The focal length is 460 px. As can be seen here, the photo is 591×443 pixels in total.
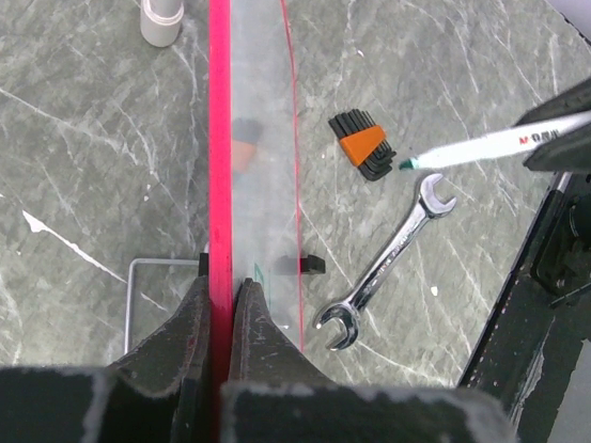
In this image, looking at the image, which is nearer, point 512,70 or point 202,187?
point 202,187

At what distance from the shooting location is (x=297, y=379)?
73 millimetres

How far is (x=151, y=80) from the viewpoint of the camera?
41.3 centimetres

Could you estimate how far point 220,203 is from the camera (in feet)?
0.41

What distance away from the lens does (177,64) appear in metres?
0.43

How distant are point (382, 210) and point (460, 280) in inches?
4.60

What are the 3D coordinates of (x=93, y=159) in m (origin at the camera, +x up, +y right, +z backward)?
(0.053, -0.173, -0.380)

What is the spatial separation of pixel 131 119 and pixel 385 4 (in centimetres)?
31.8

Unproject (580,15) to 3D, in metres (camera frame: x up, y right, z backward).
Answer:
(0.277, 0.382, -0.665)

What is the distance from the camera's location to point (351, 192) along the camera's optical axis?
1.558 feet

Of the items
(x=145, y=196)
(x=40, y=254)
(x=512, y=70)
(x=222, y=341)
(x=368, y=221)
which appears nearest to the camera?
(x=222, y=341)

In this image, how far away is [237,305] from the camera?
0.12 metres

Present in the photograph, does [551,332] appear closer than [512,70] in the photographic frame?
Yes

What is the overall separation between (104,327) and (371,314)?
0.25 metres

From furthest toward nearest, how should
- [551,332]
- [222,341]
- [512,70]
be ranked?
[512,70]
[551,332]
[222,341]

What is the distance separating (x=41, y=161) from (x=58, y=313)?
0.412 ft

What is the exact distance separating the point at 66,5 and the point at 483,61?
0.46 m

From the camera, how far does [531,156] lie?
0.601ft

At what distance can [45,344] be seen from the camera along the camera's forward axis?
0.34 metres

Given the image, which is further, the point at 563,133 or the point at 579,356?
the point at 579,356

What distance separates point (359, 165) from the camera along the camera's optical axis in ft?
1.57

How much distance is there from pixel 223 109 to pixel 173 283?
28.5 cm

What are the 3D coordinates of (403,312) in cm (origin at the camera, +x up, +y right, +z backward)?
(-9.2, 10.8, -47.5)
